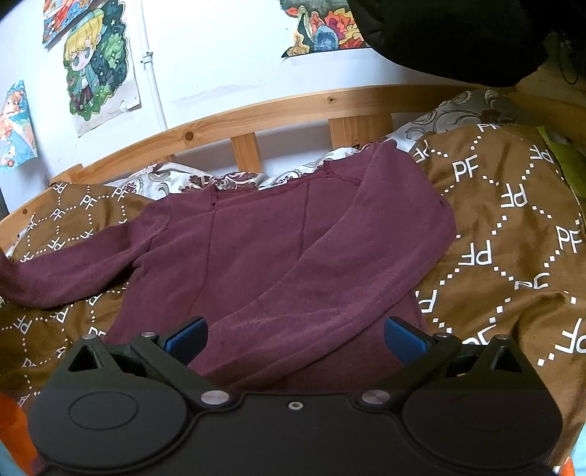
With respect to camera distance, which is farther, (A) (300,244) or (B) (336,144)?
(B) (336,144)

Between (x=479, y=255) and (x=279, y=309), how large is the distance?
7.59 inches

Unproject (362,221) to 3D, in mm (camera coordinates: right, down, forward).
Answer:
(65, -31, 268)

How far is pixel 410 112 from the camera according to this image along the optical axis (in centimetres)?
42.6

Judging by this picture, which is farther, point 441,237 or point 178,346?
point 441,237

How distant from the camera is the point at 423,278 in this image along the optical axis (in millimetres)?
228

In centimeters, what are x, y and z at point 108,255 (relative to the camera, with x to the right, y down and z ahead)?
(-29.4, 0.6, 35.6)

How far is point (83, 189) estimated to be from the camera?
1.346 ft

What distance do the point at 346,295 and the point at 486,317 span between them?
12.4 cm

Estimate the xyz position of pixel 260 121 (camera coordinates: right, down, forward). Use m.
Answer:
(-0.068, -0.242, 0.466)

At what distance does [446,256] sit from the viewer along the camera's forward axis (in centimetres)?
22.9

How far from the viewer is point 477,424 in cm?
3.9

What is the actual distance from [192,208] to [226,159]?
15.8cm

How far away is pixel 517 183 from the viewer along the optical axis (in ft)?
0.648

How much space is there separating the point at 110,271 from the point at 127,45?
0.541 metres

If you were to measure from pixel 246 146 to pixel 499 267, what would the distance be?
0.459 m

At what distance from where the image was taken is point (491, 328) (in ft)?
0.499

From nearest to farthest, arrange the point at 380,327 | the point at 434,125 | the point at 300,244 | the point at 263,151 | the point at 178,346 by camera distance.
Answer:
the point at 178,346 < the point at 380,327 < the point at 300,244 < the point at 434,125 < the point at 263,151

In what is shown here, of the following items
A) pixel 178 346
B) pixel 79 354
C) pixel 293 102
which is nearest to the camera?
pixel 79 354

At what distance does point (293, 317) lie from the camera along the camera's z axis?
237 mm

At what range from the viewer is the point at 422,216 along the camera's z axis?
24.3cm

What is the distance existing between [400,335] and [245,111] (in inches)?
18.82

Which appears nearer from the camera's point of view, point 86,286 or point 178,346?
point 178,346
